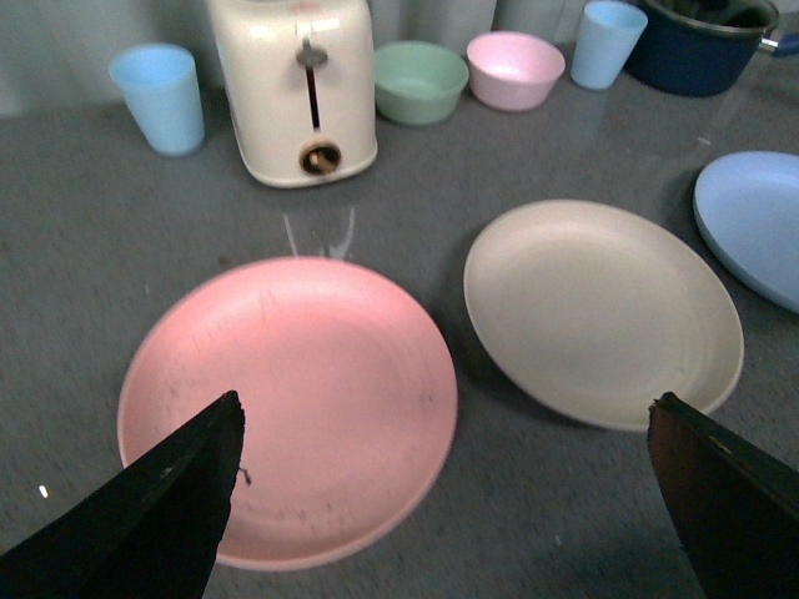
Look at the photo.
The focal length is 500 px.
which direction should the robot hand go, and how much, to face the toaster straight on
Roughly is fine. 87 mm left, 46 mm up
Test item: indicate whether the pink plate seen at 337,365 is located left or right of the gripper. left
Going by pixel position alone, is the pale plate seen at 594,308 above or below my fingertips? above
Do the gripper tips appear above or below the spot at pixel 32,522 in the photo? above
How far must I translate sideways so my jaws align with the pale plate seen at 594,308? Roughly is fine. 156 mm right
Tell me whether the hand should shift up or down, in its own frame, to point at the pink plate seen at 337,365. down
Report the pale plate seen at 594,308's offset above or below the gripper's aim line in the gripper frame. 140 mm down
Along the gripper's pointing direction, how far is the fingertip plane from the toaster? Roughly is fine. 346 mm
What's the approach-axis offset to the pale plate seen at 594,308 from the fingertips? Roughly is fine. 282 mm
